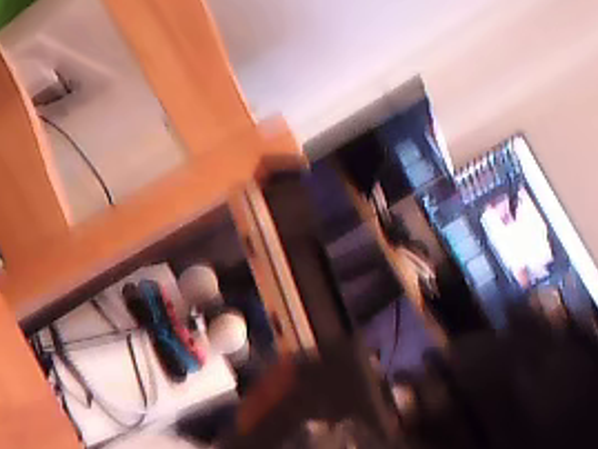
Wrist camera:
Tell me how far into the scene the spot at column 207, row 58 sits, measured from the camera. (Unit: millimeters) -> 636
Note to self: check how much farther the spot at column 192, row 158 is from the camera than the spot at column 10, row 294. (Unit: millimeters) -> 105
Is the distance from the camera to the spot at column 536, row 438 greater than the distance to the spot at column 158, row 45? (yes/no) -> no
